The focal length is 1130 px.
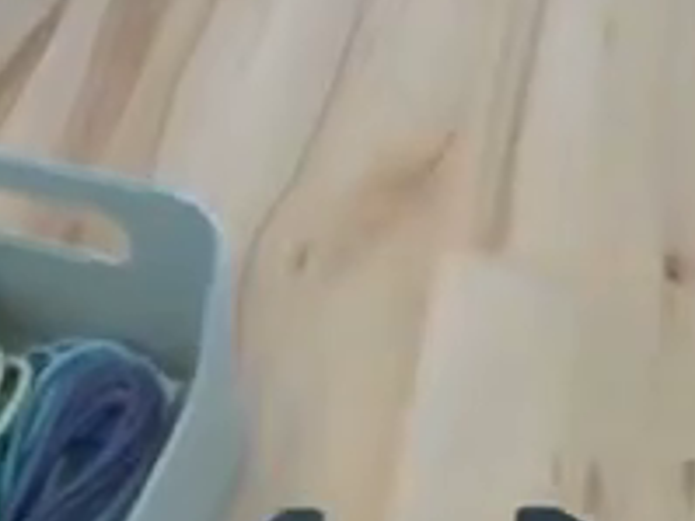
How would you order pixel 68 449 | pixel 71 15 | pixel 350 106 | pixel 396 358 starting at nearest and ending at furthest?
pixel 68 449 → pixel 396 358 → pixel 350 106 → pixel 71 15

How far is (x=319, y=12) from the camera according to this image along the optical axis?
47.2 centimetres

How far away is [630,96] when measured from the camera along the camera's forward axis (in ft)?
1.371

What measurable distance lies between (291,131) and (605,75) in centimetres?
11.8

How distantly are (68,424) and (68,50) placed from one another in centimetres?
20.8

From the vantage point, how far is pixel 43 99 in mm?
454

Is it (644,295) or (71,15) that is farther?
(71,15)

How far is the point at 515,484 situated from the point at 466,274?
0.080 metres

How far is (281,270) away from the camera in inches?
14.97

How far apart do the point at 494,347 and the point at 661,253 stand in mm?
65

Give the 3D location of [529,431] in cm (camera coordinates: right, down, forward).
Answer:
(5.3, 5.0, 32.8)

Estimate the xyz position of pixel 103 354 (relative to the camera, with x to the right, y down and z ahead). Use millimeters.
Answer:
(-72, 28, 333)

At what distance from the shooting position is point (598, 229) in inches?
14.83

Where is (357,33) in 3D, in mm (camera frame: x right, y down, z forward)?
(4, -89, 461)

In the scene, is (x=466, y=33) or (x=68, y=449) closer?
(x=68, y=449)

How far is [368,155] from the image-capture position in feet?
1.352

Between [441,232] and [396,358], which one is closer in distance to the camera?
[396,358]

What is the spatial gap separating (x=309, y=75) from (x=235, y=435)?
0.587ft

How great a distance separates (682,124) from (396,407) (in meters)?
0.153

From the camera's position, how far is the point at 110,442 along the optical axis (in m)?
0.313

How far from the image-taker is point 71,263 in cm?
32.6

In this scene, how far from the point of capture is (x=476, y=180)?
39.8 cm

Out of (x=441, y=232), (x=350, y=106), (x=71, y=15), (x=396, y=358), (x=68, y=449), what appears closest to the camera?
(x=68, y=449)
